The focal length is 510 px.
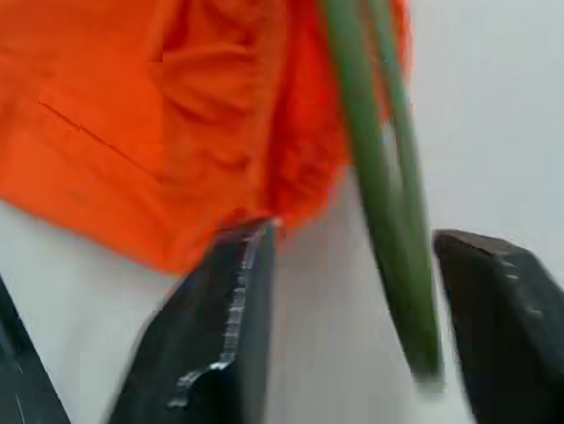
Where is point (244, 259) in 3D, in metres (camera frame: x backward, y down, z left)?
(-0.075, 0.007, 0.005)

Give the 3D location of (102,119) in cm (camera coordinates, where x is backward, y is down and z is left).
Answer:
(-21.4, -3.8, 7.3)

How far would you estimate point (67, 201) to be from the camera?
0.689ft

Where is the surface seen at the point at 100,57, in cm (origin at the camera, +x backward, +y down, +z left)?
(-22.1, -6.6, 7.7)

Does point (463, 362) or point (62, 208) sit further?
point (62, 208)

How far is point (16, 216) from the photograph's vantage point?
21.8 cm

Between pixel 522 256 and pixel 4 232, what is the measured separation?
20.7 centimetres

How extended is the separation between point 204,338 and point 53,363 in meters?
0.169

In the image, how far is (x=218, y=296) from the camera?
2.71 inches

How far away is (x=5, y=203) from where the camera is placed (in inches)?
8.60

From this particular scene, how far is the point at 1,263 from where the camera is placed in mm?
213

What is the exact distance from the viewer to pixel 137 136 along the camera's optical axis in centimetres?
21.2

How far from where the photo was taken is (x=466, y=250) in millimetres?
81

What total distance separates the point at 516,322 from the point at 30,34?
0.753 feet

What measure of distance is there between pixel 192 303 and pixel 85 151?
0.162 metres

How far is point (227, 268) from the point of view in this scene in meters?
0.073

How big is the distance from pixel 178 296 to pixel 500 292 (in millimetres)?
44

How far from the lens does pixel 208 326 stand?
65mm

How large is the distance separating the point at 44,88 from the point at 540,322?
0.215 m
